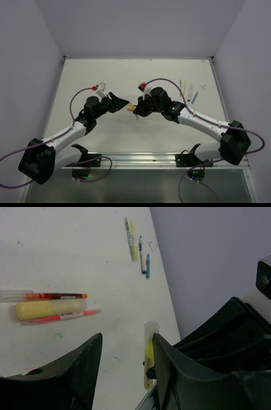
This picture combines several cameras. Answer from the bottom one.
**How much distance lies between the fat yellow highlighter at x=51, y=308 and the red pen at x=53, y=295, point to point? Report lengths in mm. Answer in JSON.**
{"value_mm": 27}

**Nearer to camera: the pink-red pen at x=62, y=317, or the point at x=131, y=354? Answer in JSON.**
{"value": "pink-red pen at x=62, y=317"}

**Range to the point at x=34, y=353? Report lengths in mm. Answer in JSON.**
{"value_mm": 240}

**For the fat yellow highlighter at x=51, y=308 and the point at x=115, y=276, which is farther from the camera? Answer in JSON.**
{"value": "point at x=115, y=276"}

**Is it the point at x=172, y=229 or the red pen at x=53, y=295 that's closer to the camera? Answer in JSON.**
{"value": "red pen at x=53, y=295"}

